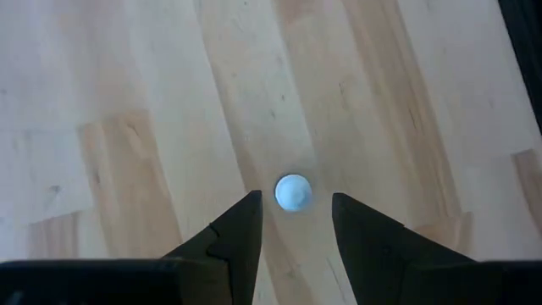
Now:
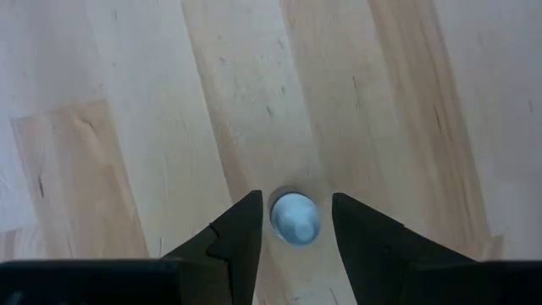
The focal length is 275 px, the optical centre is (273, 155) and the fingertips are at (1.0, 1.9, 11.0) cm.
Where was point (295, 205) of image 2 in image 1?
[294, 183]
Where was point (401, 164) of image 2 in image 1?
[383, 155]
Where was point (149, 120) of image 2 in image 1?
[179, 124]
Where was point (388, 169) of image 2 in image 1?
[372, 159]
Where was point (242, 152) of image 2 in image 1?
[252, 147]
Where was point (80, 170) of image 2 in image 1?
[126, 164]
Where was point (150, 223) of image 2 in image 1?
[180, 205]
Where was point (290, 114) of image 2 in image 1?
[289, 117]
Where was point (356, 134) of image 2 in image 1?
[344, 131]
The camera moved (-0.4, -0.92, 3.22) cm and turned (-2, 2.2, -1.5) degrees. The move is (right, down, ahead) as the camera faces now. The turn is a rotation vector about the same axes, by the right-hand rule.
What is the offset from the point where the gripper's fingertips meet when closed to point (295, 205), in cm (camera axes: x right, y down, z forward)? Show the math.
In image 1: (294, 183)
Lens distortion: small
Without the rotation = (294, 183) rotated by (2, -2.2, 1.5) degrees = (283, 174)
Parallax in y = 174 − 205 = -31 px
Pixels from centre = 174 − 155 = 19 px
Depth = (focal length × move down − pixels from centre × move ahead) / parallax = (275 × (-0.92) − 19 × 3.22) / (-31) = (-253 − 61.18) / (-31) = -314.18 / (-31) = 10.1 cm
Right of the camera = (x − centre x) × depth / focal length = (295 − 273) × 10.1 / 275 = 0.8 cm
Down from the camera = (y − centre y) × depth / focal length = (205 − 155) × 10.1 / 275 = 1.8 cm
Offset = (right, down, depth) − fingertips = (0.8, 1.8, 10.1) − (1.0, 1.9, 11.0) = (-0.2, -0.1, -0.9) cm
Would the fingertips close on that exact spot? yes
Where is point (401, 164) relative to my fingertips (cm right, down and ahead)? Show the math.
In image 1: (383, 155)
Lens distortion: small
Without the rotation = (383, 155) rotated by (2, -2.2, 1.5) degrees = (371, 148)
Parallax in x = 371 − 401 = -30 px
Pixels from centre = 371 − 273 = 98 px
Depth = (focal length × move right − pixels from centre × move ahead) / parallax = (275 × (-0.4) − 98 × 3.22) / (-30) = (-110 − 315.56) / (-30) = -425.56 / (-30) = 14.2 cm
Right of the camera = (x − centre x) × depth / focal length = (401 − 273) × 14.2 / 275 = 6.6 cm
Down from the camera = (y − centre y) × depth / focal length = (164 − 155) × 14.2 / 275 = 0.5 cm
Offset = (right, down, depth) − fingertips = (6.6, 0.5, 14.2) − (1.0, 1.9, 11.0) = (5.6, -1.4, 3.2) cm
Would the fingertips close on that exact spot? no
